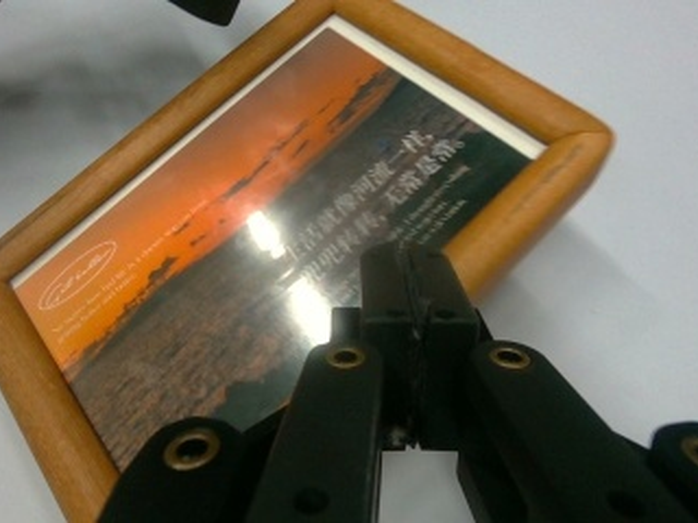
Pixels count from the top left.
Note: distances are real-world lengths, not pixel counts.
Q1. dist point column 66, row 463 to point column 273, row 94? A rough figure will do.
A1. Point column 273, row 94 lies at a distance from point column 66, row 463 of about 12 centimetres.

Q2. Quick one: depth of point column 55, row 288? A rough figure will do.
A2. The estimated depth of point column 55, row 288 from the camera is 14 centimetres.

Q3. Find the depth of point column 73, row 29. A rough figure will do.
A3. From where the picture was taken, point column 73, row 29 is about 26 centimetres away.

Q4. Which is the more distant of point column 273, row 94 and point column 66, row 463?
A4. Between point column 273, row 94 and point column 66, row 463, the object deeper in the scene is point column 273, row 94.

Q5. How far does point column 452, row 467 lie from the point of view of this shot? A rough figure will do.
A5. The z-distance from the camera to point column 452, row 467 is 14 centimetres.

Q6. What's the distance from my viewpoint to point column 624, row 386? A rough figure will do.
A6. Relative to the camera, point column 624, row 386 sits at a depth of 15 centimetres.

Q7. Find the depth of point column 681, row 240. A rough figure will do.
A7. Looking through the camera, point column 681, row 240 is about 18 centimetres away.

